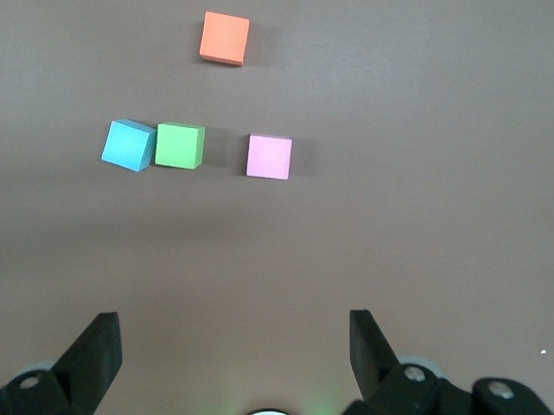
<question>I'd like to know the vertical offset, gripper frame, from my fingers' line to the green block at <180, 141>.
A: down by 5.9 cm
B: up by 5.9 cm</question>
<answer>B</answer>
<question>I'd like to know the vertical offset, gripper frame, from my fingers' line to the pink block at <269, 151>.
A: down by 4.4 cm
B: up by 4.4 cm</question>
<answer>B</answer>
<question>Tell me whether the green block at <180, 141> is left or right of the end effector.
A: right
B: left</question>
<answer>B</answer>
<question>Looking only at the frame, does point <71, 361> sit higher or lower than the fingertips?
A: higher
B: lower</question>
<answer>B</answer>
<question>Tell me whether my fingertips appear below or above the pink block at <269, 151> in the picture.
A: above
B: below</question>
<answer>B</answer>
